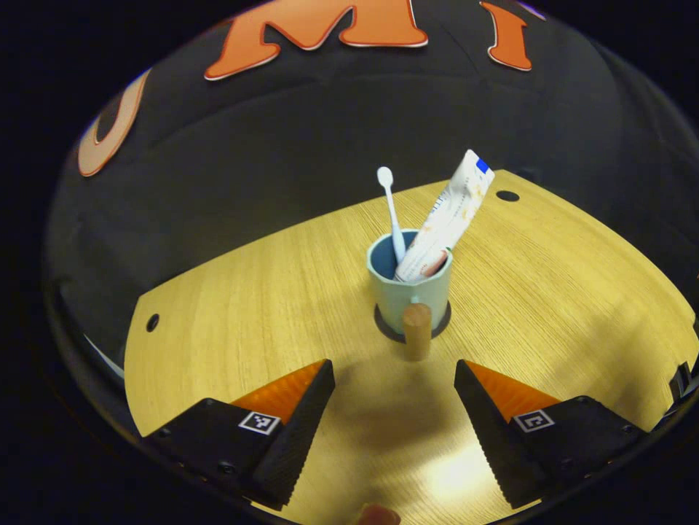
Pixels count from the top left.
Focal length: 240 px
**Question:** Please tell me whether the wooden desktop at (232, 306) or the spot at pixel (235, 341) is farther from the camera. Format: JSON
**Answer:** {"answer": "wooden desktop at (232, 306)"}

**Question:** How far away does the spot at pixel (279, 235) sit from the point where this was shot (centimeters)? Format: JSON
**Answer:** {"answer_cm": 50.5}

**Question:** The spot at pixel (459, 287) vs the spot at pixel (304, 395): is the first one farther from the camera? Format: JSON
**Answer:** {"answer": true}

